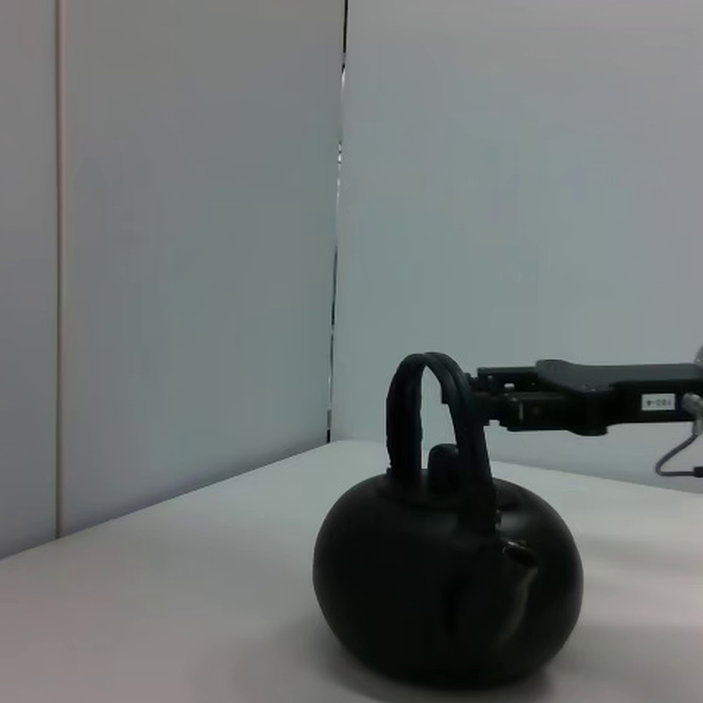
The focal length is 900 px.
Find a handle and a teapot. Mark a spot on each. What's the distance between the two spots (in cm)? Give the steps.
Handle: pixel (470, 469), depth ~ 40.7 cm
Teapot: pixel (447, 574), depth ~ 40.0 cm
Offset in the image plane ~ 4.7 cm
Depth offset = 40.7 - 40.0 = 0.7 cm
Total distance = sqrt(offset in the image plane**2 + depth offset**2) = sqrt(4.7**2 + 0.7**2) = 4.8 cm
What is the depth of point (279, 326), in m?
0.865
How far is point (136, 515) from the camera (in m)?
0.690
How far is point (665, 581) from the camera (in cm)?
57.7
